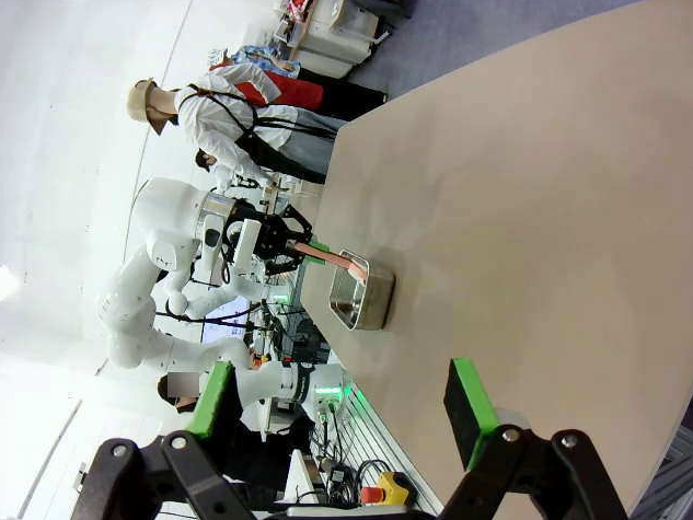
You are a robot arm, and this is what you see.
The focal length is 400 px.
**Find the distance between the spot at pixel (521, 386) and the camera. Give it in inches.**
14.3 inches.

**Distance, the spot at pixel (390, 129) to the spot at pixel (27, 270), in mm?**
5032 millimeters.

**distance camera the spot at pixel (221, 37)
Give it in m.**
4.178 meters.

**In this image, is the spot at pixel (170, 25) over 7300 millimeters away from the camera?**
Nope.

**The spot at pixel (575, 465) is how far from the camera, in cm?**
7.8 centimeters.

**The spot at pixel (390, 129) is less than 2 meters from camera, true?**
Yep.

